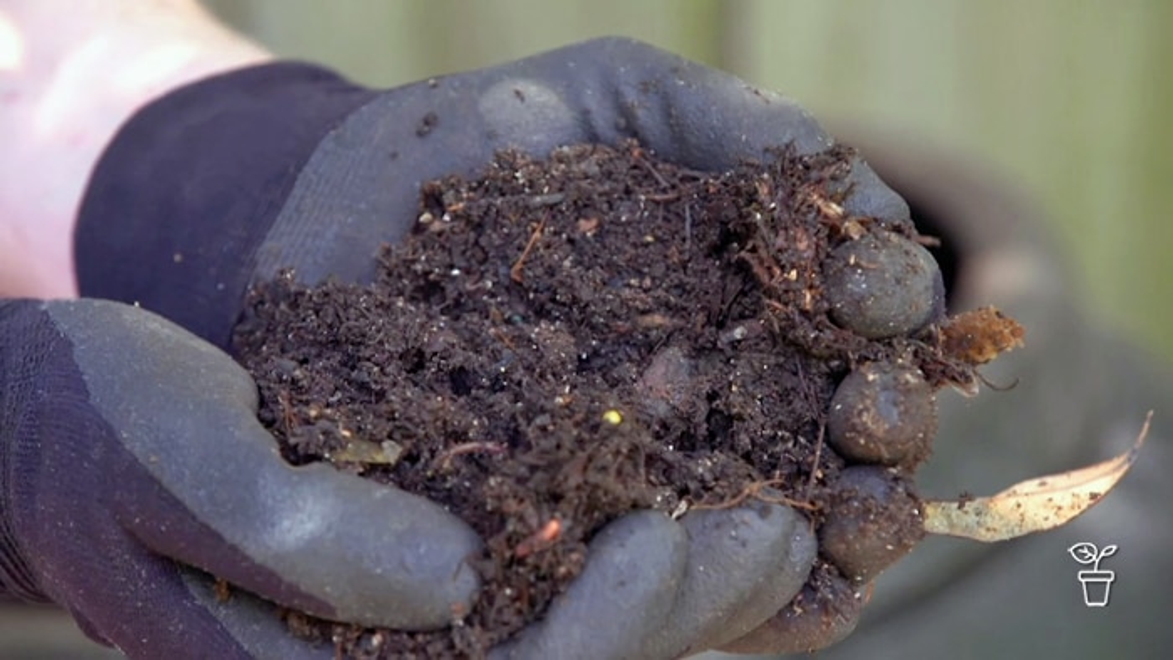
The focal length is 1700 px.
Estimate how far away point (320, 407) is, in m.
0.354
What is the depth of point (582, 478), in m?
0.329
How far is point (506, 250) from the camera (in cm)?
40.0
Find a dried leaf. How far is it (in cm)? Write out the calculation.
Pixel: (1031, 503)
Edges: (930, 533), (1135, 459)
Span in the image = √((1135 - 930)² + (533 - 459)²) = 218 px
Physical span ≈ 4.8 cm
Depth = focal length × physical span / span in the image = 1700 × 4.8 / 218 = 37.4 cm
